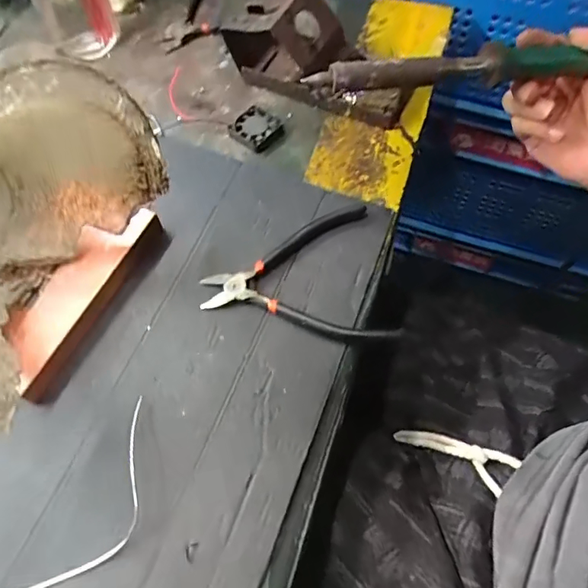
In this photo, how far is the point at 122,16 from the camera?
558 millimetres

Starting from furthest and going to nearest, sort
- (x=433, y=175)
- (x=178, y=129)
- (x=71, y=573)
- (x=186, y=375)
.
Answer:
(x=433, y=175), (x=178, y=129), (x=186, y=375), (x=71, y=573)

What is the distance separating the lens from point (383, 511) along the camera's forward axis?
15.25 inches

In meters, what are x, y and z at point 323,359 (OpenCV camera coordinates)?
(0.022, 0.049, 0.371)

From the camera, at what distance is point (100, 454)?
0.344 metres

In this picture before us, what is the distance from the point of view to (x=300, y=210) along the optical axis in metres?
0.438

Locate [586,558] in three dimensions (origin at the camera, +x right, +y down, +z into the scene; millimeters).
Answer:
(189, 171, 323)

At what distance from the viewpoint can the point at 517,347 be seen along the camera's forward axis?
1.607 ft

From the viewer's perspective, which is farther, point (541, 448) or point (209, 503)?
point (541, 448)

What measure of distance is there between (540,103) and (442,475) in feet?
0.987

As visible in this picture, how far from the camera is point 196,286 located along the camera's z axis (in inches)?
15.63

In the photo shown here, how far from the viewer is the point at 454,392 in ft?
1.545

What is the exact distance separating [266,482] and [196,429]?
6.2 centimetres

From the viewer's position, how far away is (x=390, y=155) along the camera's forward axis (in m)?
0.463

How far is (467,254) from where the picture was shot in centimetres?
95.7

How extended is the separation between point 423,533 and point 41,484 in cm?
27.4

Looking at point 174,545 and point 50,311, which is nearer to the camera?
point 174,545

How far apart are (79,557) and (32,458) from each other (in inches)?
2.90

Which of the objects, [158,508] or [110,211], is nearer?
[158,508]

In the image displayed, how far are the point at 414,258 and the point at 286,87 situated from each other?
560mm

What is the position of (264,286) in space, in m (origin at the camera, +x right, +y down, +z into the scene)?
(-0.023, -0.006, 0.399)

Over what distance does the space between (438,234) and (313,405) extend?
660 millimetres

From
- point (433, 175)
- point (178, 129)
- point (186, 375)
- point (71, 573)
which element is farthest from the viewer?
point (433, 175)
